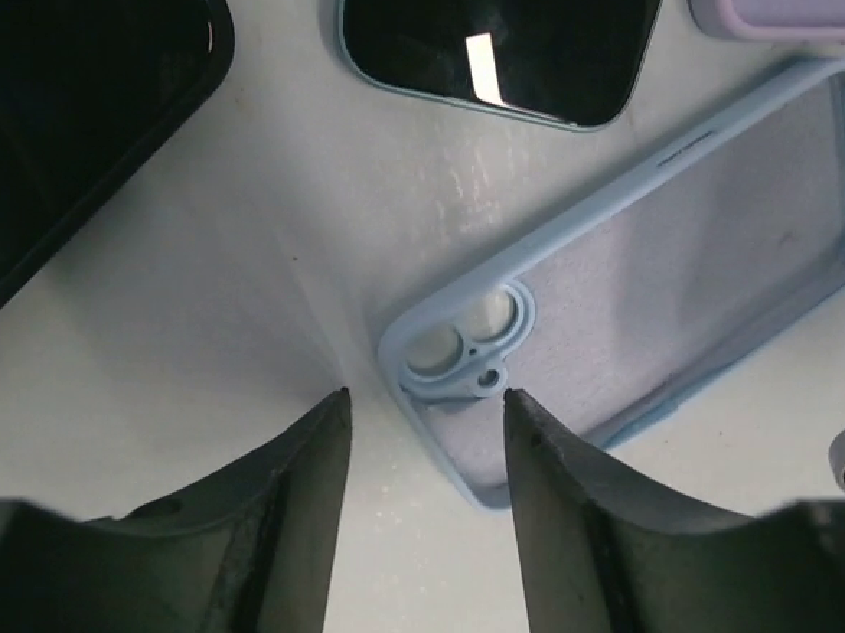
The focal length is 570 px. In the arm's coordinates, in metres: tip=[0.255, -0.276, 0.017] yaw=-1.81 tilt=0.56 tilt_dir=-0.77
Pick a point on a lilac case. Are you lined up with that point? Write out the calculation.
Lilac case: pixel (747, 7)
Where the gripper would land: (415, 377)
Offset right in the image ≈ 0.083 m
Offset up in the image ≈ 0.089 m
Image right, in the arm's axes = (cos(yaw), sin(yaw)) = (cos(-1.81), sin(-1.81)) = (-0.237, -0.972)
Image up, in the arm's axes = (-sin(yaw), cos(yaw)) = (0.972, -0.237)
Move = offset right · image right + offset up · image up = 0.083 · (-0.237, -0.972) + 0.089 · (0.972, -0.237) = (0.067, -0.102) m
Goal = tip + move = (0.255, -0.276) + (0.067, -0.102) = (0.322, -0.378) m
Length of the move = √(0.067² + (-0.102)²) = 0.122 m
Lined up (within 0.02 m)? 0.122 ≥ 0.02, so no
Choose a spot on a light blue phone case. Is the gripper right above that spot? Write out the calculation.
Light blue phone case: pixel (653, 284)
Where the gripper would land: (415, 377)
Offset right in the image ≈ 0.073 m
Offset up in the image ≈ 0.018 m
Image right, in the arm's axes = (cos(yaw), sin(yaw)) = (cos(-1.81), sin(-1.81)) = (-0.237, -0.972)
Image up, in the arm's axes = (-sin(yaw), cos(yaw)) = (0.972, -0.237)
Move = offset right · image right + offset up · image up = 0.073 · (-0.237, -0.972) + 0.018 · (0.972, -0.237) = (0.000, -0.075) m
Goal = tip + move = (0.255, -0.276) + (0.000, -0.075) = (0.255, -0.351) m
Length of the move = √(0.000² + (-0.075)²) = 0.075 m
Lined up (within 0.02 m)? 0.075 ≥ 0.02, so no
